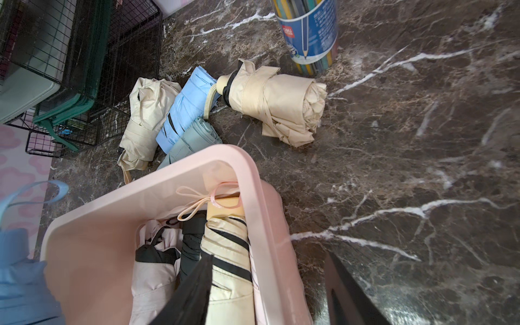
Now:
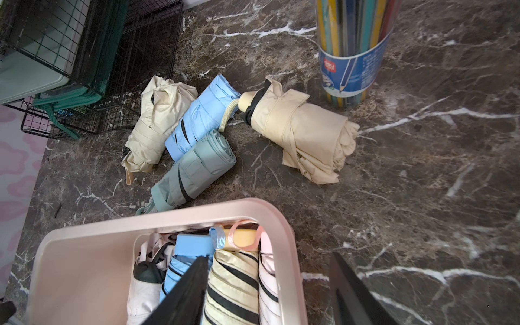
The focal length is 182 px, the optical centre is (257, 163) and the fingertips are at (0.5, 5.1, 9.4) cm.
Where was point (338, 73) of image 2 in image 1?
[297, 37]
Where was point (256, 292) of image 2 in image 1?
[247, 251]
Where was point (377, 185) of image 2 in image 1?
[352, 139]
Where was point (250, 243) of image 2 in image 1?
[235, 204]
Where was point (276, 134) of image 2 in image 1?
[252, 107]
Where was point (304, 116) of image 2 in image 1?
[275, 84]
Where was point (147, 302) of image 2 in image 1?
[149, 280]
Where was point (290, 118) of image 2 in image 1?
[262, 89]
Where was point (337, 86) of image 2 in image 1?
[301, 52]
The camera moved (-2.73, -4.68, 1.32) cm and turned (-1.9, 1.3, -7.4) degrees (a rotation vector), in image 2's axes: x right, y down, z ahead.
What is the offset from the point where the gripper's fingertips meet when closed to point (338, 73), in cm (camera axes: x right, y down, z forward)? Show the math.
Match in image 1: (297, 37)
Lens distortion: small, but non-square pixels can throw off triangulation
Depth by eye ≈ 19.6 cm
Right of the camera ≈ 8.7 cm
Down from the camera ≈ -9.0 cm
From the fingertips = (right, down, depth) − fingertips = (8.7, -9.0, 19.6) − (0.5, 5.1, 9.4) = (8.2, -14.1, 10.2) cm
If I closed now, would that point be between the fingertips? no
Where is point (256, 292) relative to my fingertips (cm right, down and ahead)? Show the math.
Match in image 1: (247, 251)
Lens distortion: small
With the camera's turn undone = (247, 251) rotated by (1.9, -1.3, 7.4) degrees = (232, 242)
Shift in y = 242 − 292 = -50 px
Pixels from centre = 242 − 163 = 79 px
Depth = (focal length × move down − pixels from centre × move ahead) ÷ shift = (182 × (-4.68) − 79 × 1.32) ÷ (-50) = (-851.76 − 104.28) ÷ (-50) = -956.04 ÷ (-50) = 19.1 cm
Right of the camera ≈ -0.1 cm
Down from the camera ≈ 12.6 cm
From the fingertips = (right, down, depth) − fingertips = (-0.1, 12.6, 19.1) − (0.5, 5.1, 9.4) = (-0.6, 7.5, 9.7) cm
If I closed now, would that point be between the fingertips? no
